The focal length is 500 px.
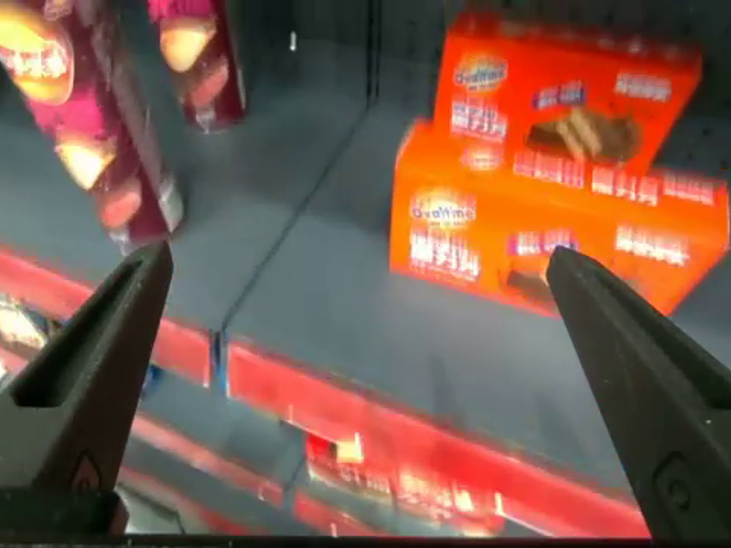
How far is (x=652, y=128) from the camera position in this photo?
1.318 feet

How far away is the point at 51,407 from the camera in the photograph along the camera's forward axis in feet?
0.252

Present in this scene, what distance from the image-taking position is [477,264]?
347 millimetres

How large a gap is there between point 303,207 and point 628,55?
0.266m

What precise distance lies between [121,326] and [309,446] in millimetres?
540

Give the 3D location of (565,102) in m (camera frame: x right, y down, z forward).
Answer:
(0.158, -0.136, 0.408)

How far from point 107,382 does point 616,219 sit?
27.4 cm

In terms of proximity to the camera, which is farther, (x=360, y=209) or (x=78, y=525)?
(x=360, y=209)

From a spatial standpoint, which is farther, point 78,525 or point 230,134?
point 230,134

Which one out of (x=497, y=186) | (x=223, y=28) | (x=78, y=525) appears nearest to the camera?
(x=78, y=525)

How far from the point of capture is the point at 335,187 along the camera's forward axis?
42.9 centimetres

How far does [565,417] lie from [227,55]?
1.259ft

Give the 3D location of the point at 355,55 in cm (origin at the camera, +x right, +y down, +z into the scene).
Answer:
(-1.0, -20.8, 47.4)

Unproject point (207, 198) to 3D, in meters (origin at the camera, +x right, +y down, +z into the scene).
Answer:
(-0.135, -0.065, 0.420)

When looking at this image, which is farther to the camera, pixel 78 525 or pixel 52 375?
pixel 52 375

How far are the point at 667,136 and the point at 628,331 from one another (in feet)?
1.392

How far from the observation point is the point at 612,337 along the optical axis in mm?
98

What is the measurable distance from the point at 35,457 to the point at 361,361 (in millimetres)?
273

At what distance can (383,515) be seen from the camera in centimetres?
63.7

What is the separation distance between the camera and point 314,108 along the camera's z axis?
493 millimetres

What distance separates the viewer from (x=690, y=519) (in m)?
0.079

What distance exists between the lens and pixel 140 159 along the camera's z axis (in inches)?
13.00

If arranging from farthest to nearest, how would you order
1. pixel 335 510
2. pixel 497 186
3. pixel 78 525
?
pixel 335 510 → pixel 497 186 → pixel 78 525
